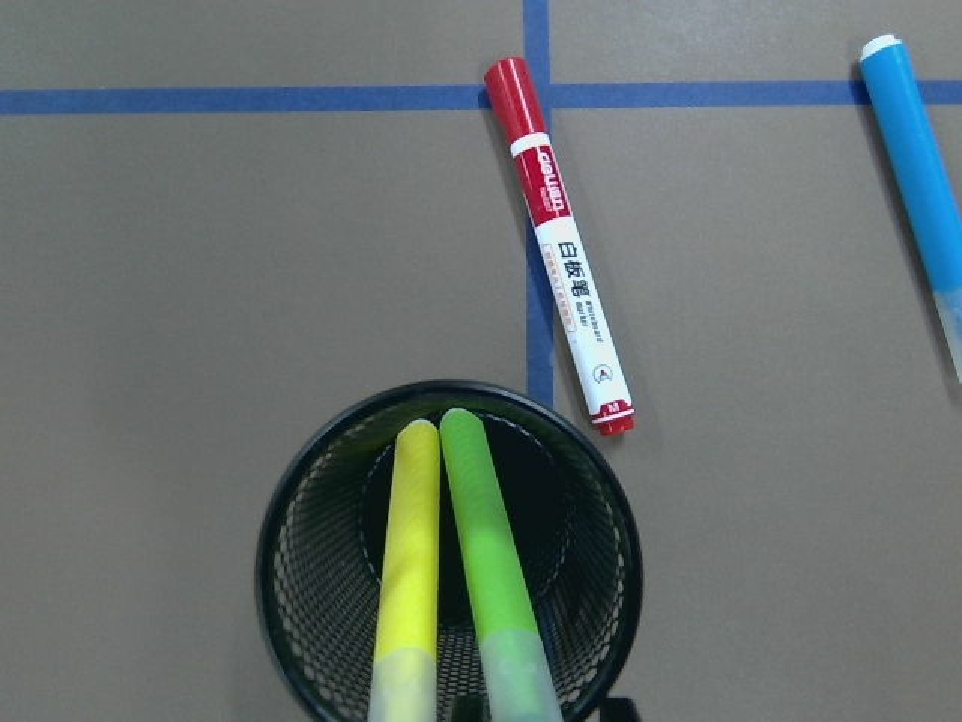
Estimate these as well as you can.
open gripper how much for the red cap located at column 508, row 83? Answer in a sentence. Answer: Side to side, the width of the red cap located at column 508, row 83 is about 1.7 cm.
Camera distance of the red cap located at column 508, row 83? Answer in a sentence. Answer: In camera coordinates, the red cap located at column 508, row 83 has a depth of 25.8 cm.
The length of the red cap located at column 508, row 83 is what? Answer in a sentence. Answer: The length of the red cap located at column 508, row 83 is about 3.0 cm.
